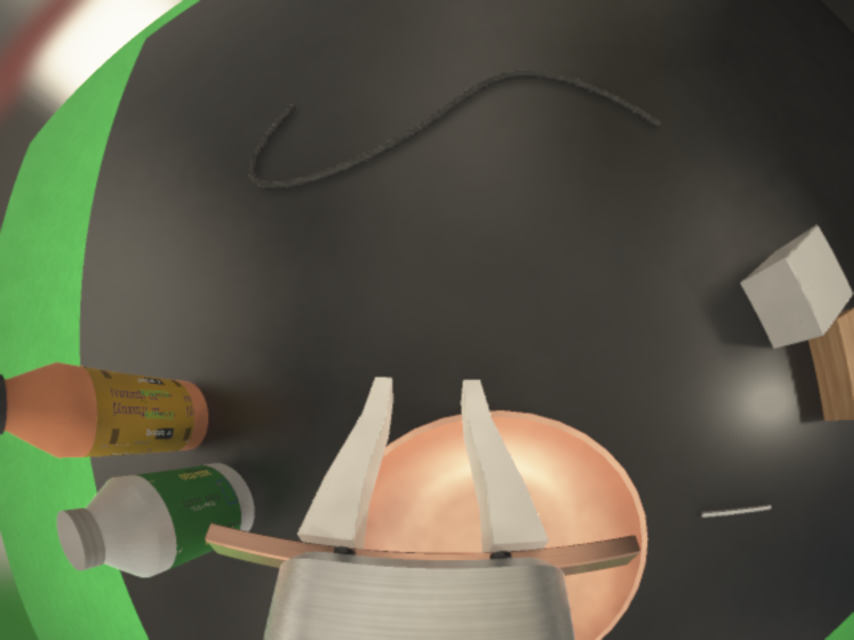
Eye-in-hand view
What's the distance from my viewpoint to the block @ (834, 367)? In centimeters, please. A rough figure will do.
14
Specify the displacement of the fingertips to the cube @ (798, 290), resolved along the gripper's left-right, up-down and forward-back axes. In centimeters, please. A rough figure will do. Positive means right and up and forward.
21, 4, 3
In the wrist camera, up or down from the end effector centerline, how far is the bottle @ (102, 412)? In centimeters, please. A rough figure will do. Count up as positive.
-2
